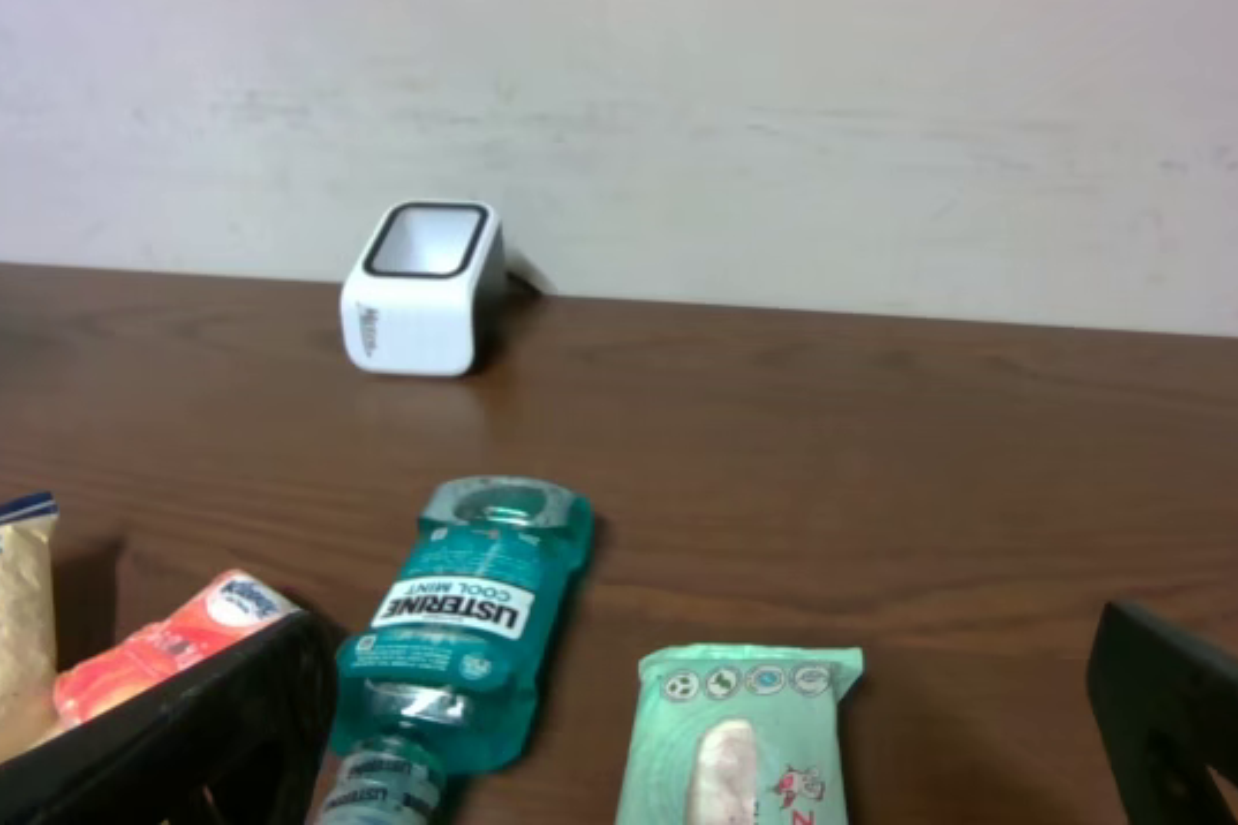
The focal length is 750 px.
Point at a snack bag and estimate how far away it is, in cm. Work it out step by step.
Position in the image: (734, 747)
Edge pixels: (635, 735), (835, 735)
Apparent size = 835 - 635 = 200 px
Actual size ≈ 6.4 cm
Depth = focal length × actual size / apparent size = 750 × 6.4 / 200 = 24.0 cm
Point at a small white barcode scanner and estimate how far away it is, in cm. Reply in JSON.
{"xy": [425, 282], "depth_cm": 47.7}
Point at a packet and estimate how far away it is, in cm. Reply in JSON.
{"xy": [10, 604], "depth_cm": 27.3}
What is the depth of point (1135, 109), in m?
0.510
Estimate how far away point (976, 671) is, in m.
0.299
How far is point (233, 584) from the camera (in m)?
0.292
